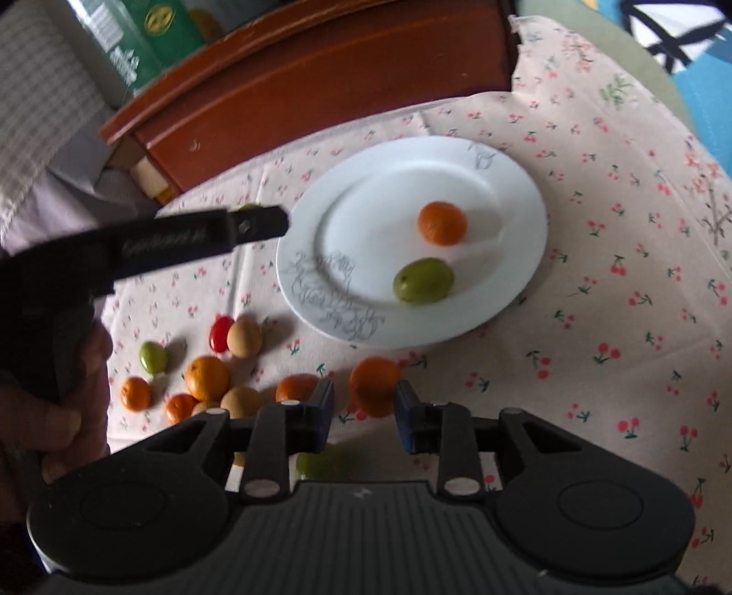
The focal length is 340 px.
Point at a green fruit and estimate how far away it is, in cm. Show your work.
Location: (423, 282)
Opposite edges: (393, 281), (454, 281)
Span in the image = 454 - 393 = 61 px
Physical span: about 3.6 cm
Distance from the camera = focal length * physical span / span in the image = 340 * 3.6 / 61 = 20.1 cm
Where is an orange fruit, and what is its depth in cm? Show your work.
Location: (440, 222)
Opposite edges: (417, 218), (466, 228)
Span in the image = sqrt((466 - 417)^2 + (228 - 218)^2) = 50 px
Physical span: about 3.3 cm
Distance from the camera = focal length * physical span / span in the image = 340 * 3.3 / 50 = 22.4 cm
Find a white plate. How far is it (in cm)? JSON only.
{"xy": [352, 236], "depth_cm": 26.2}
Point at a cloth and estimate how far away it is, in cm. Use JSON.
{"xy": [611, 346], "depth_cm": 15.7}
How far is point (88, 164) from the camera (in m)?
0.415
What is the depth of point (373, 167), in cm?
29.0
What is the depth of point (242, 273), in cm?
29.1
